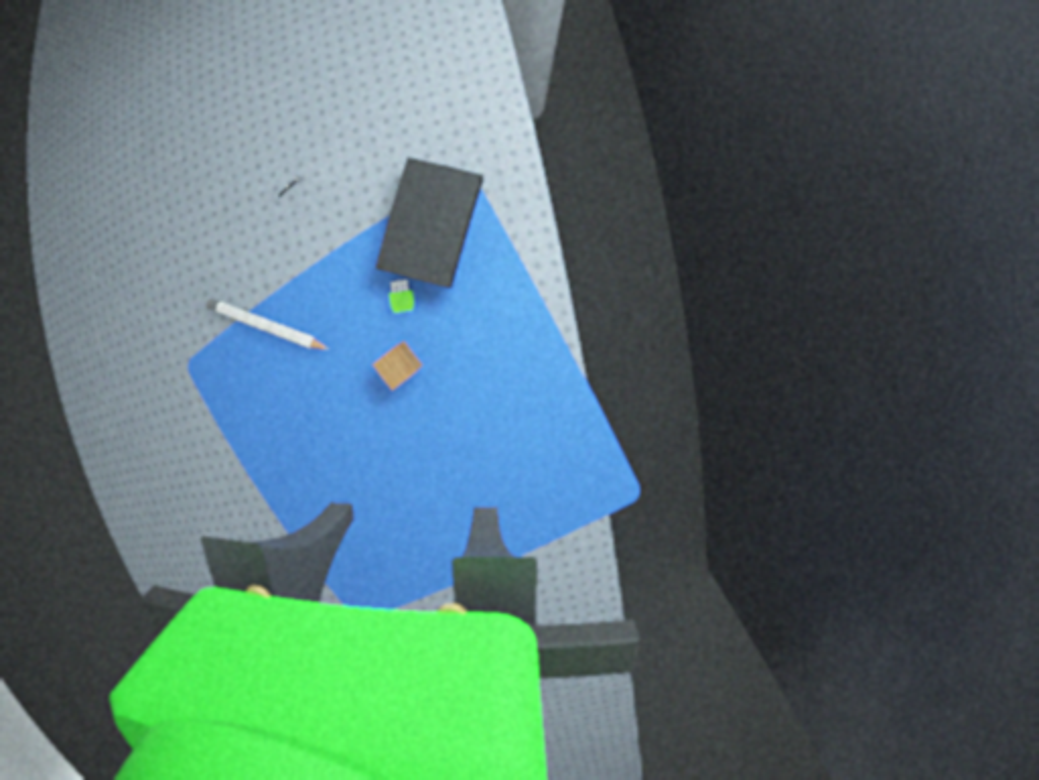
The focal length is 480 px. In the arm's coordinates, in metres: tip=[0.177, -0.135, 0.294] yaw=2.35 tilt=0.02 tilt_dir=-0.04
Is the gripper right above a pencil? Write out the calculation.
Pencil: at (264, 323)
Going straight down, the gripper lands at: (481, 350)
Error right in the picture ≈ -0.202 m
Error up in the picture ≈ 0.030 m
Picture right, in the arm's axes = (cos(yaw), sin(yaw)) = (cos(2.35), sin(2.35)) = (-0.703, 0.711)
Picture up, in the arm's axes = (-sin(yaw), cos(yaw)) = (-0.711, -0.703)
Move = error right * picture right + error up * picture up = -0.202 * (-0.703, 0.711) + 0.030 * (-0.711, -0.703) = (0.121, -0.165) m
Target = tip + move = (0.177, -0.135) + (0.121, -0.165) = (0.298, -0.300) m
Distance to move = sqrt(0.121^2 + (-0.165)^2) = 0.205 m
Lined up (within 0.02 m)? 0.205 >= 0.02, so no
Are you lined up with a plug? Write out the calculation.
Plug: at (400, 297)
Going straight down, the gripper lands at: (481, 350)
Error right in the picture ≈ -0.070 m
Error up in the picture ≈ 0.048 m
Picture right, in the arm's axes = (cos(yaw), sin(yaw)) = (cos(2.35), sin(2.35)) = (-0.703, 0.711)
Picture up, in the arm's axes = (-sin(yaw), cos(yaw)) = (-0.711, -0.703)
Move = error right * picture right + error up * picture up = -0.070 * (-0.703, 0.711) + 0.048 * (-0.711, -0.703) = (0.015, -0.084) m
Target = tip + move = (0.177, -0.135) + (0.015, -0.084) = (0.192, -0.219) m
Distance to move = sqrt(0.015^2 + (-0.084)^2) = 0.085 m
Lined up (within 0.02 m)? 0.085 >= 0.02, so no
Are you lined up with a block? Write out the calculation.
Block: at (398, 364)
Going straight down, the gripper lands at: (481, 350)
Error right in the picture ≈ -0.068 m
Error up in the picture ≈ -0.007 m
Picture right, in the arm's axes = (cos(yaw), sin(yaw)) = (cos(2.35), sin(2.35)) = (-0.703, 0.711)
Picture up, in the arm's axes = (-sin(yaw), cos(yaw)) = (-0.711, -0.703)
Move = error right * picture right + error up * picture up = -0.068 * (-0.703, 0.711) + (-0.007) * (-0.711, -0.703) = (0.053, -0.043) m
Target = tip + move = (0.177, -0.135) + (0.053, -0.043) = (0.230, -0.178) m
Distance to move = sqrt(0.053^2 + (-0.043)^2) = 0.068 m
Lined up (within 0.02 m)? 0.068 >= 0.02, so no
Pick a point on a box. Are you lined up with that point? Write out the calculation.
Box: at (429, 222)
Going straight down, the gripper lands at: (481, 350)
Error right in the picture ≈ -0.041 m
Error up in the picture ≈ 0.109 m
Picture right, in the arm's axes = (cos(yaw), sin(yaw)) = (cos(2.35), sin(2.35)) = (-0.703, 0.711)
Picture up, in the arm's axes = (-sin(yaw), cos(yaw)) = (-0.711, -0.703)
Move = error right * picture right + error up * picture up = -0.041 * (-0.703, 0.711) + 0.109 * (-0.711, -0.703) = (-0.049, -0.106) m
Target = tip + move = (0.177, -0.135) + (-0.049, -0.106) = (0.128, -0.241) m
Distance to move = sqrt((-0.049)^2 + (-0.106)^2) = 0.117 m
Lined up (within 0.02 m)? 0.117 >= 0.02, so no
